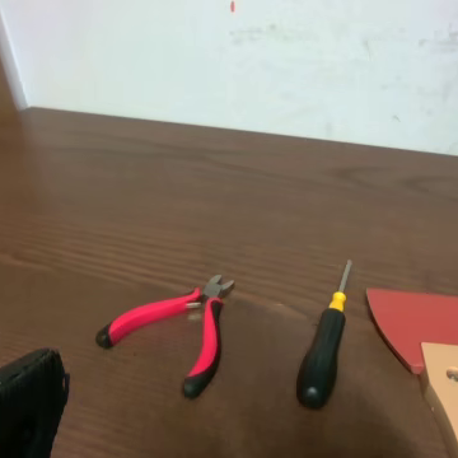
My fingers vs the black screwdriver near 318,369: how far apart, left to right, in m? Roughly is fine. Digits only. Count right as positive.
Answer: 0.03
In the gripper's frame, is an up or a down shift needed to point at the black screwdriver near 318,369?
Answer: down
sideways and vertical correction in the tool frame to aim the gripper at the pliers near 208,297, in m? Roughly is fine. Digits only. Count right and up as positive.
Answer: (-0.05, -0.12)
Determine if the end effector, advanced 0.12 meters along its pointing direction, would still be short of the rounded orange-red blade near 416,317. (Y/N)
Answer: Y
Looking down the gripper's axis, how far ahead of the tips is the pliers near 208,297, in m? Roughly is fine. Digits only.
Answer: 0.20
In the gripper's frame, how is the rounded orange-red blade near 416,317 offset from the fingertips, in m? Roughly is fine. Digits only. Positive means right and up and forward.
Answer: (0.11, -0.12, 0.18)
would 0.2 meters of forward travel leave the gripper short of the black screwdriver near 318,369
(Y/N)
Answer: N
